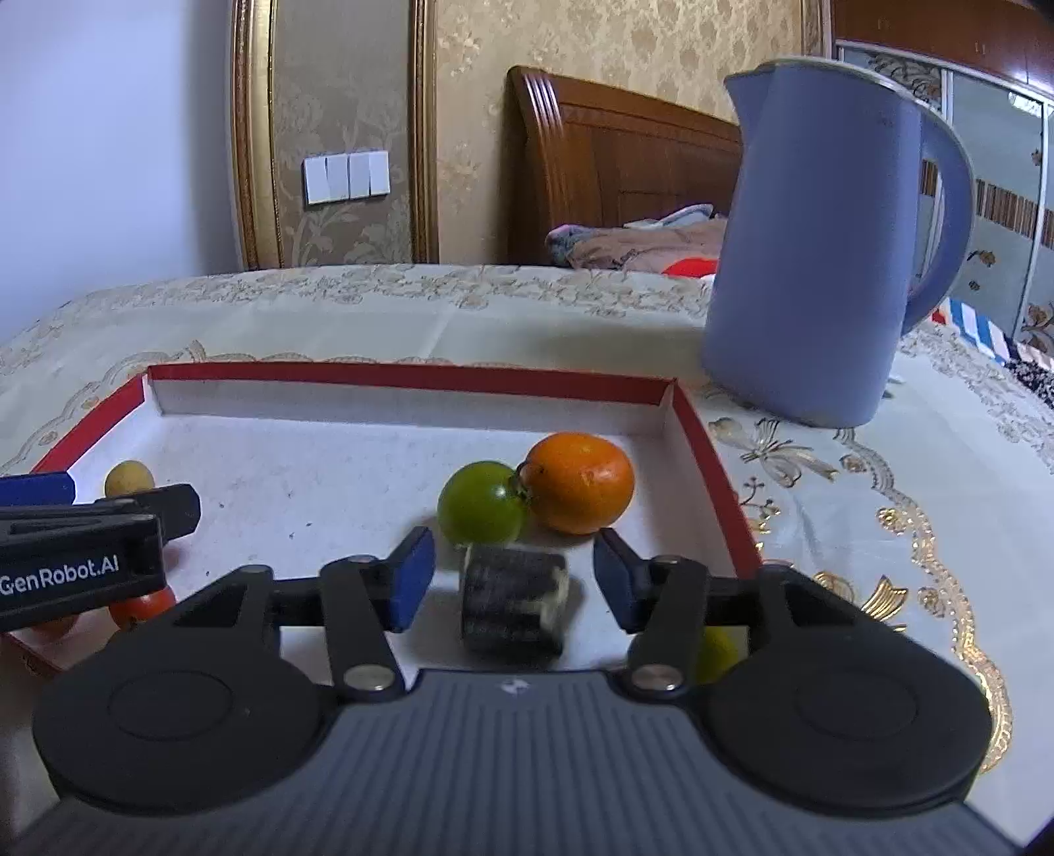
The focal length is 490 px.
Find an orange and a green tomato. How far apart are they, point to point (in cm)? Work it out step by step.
Orange: at (579, 484), depth ≈ 17.5 cm
Green tomato: at (481, 504), depth ≈ 16.8 cm
Gap across the image ≈ 3.5 cm
Depth gap = 17.5 − 16.8 = 0.7 cm
Distance = √(gap across the image² + depth gap²) = √(3.5² + 0.7²) = 3.6 cm
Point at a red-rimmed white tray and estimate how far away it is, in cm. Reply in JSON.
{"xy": [409, 376], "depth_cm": 24.6}
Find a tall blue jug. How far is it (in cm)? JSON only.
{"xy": [824, 251], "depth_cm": 23.7}
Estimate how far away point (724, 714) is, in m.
0.046
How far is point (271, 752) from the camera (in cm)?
3.9
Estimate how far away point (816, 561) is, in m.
0.177
